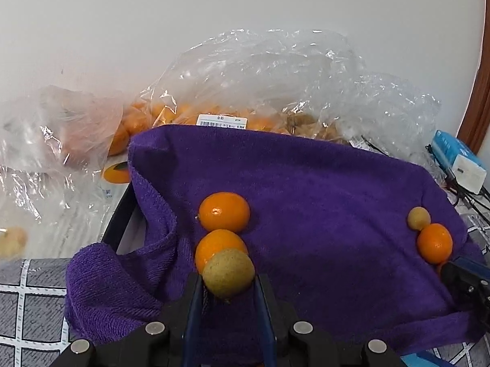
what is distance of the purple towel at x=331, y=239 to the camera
~18.9 cm
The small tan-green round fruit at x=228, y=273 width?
~2.4 cm
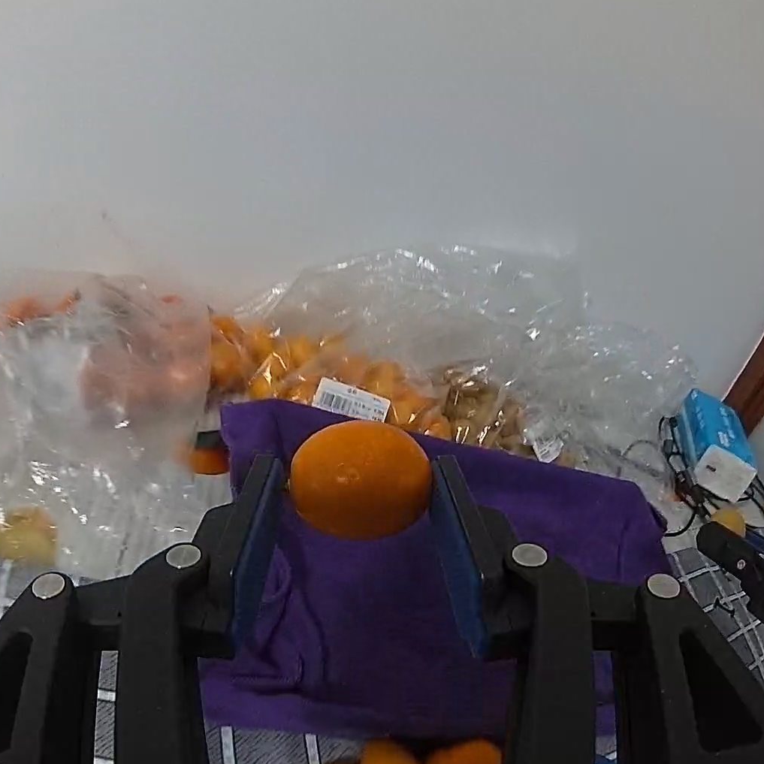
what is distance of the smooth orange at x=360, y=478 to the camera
~10.5 cm
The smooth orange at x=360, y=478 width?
~3.5 cm
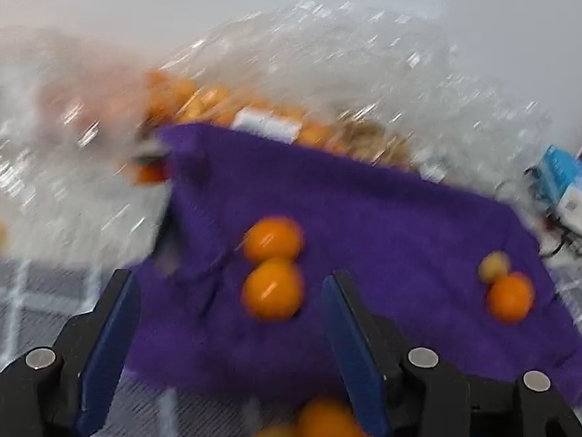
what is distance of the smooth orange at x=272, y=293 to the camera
~21.6 cm
